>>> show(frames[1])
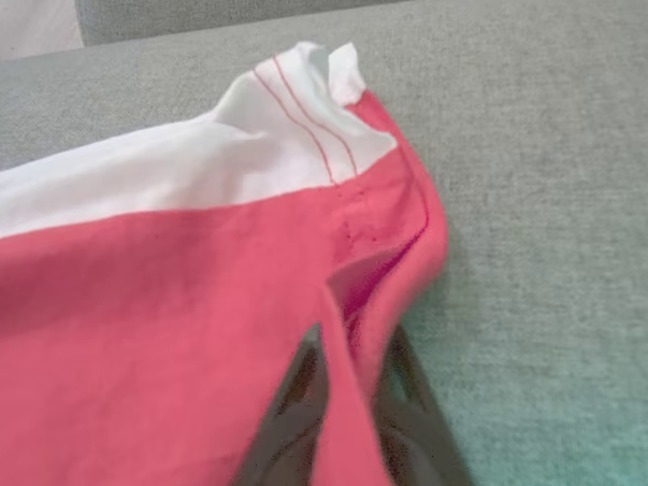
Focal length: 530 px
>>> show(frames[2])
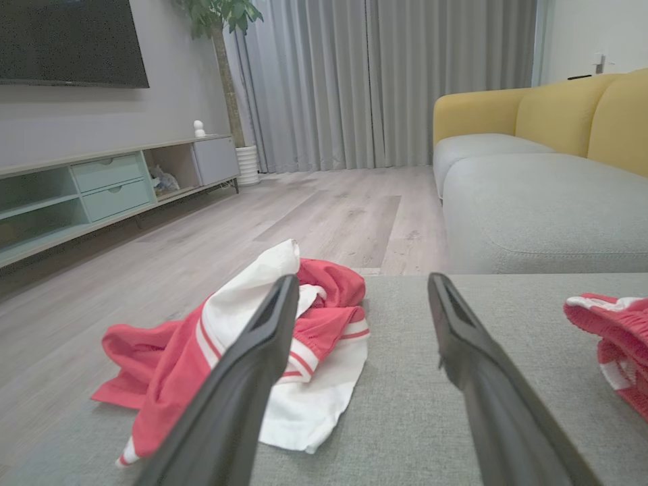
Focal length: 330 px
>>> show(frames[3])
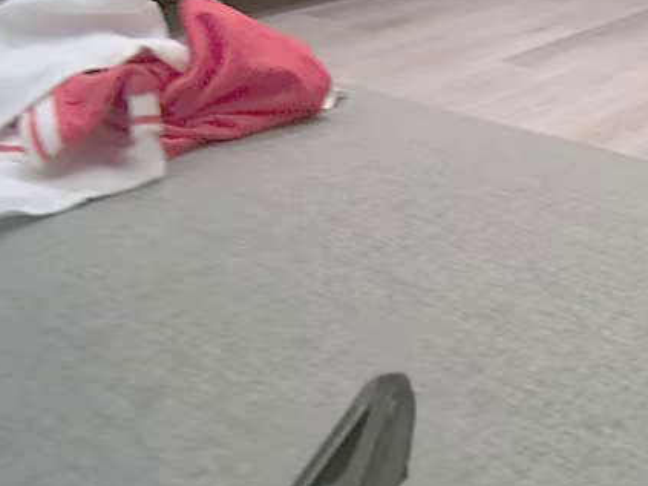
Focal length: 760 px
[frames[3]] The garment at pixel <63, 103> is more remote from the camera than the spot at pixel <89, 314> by 10.9 centimeters.
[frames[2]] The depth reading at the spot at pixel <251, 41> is 357.1 centimeters.
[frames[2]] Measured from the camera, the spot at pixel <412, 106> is 335.6 centimeters away.
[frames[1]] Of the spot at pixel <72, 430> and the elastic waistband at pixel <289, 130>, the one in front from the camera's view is the spot at pixel <72, 430>.
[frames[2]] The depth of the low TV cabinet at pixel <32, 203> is 159.9 centimeters.
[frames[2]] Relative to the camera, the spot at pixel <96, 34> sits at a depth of 207.8 centimeters.
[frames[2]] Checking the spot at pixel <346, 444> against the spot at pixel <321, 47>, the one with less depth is the spot at pixel <346, 444>.
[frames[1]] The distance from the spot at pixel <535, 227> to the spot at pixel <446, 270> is 2.2 centimeters.
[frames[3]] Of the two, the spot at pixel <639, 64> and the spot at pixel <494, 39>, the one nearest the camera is the spot at pixel <639, 64>.
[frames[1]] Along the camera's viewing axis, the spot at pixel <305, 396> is 9.0 centimeters out.
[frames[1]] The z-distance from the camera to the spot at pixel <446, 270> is 11.3 centimeters.
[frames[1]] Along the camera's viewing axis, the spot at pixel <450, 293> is 11.0 centimeters out.
